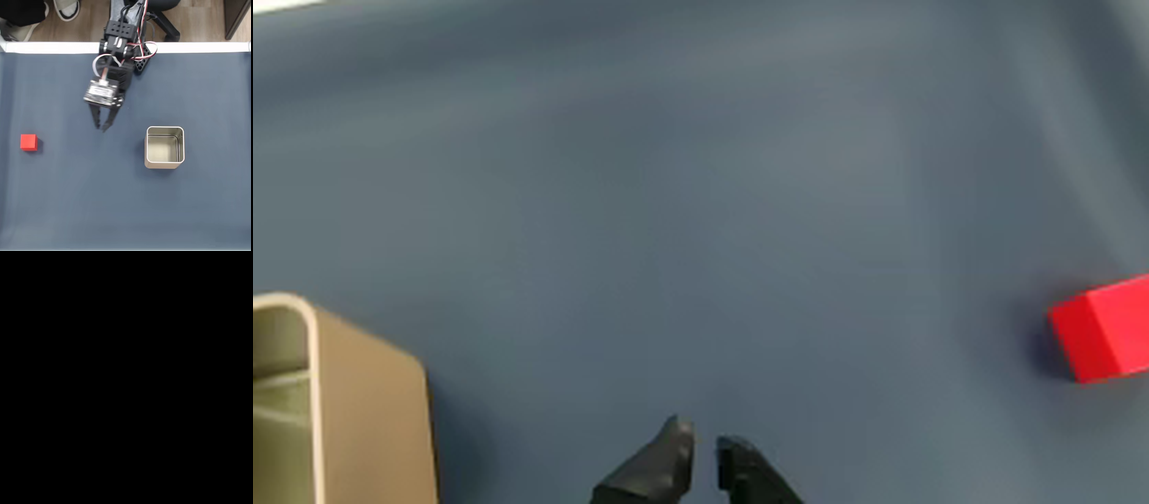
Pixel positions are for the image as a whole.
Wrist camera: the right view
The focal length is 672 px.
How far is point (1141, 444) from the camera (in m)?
0.23
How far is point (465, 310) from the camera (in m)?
0.24
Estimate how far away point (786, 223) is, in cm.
24.9
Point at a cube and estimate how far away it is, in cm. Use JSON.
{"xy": [1126, 327], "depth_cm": 21.7}
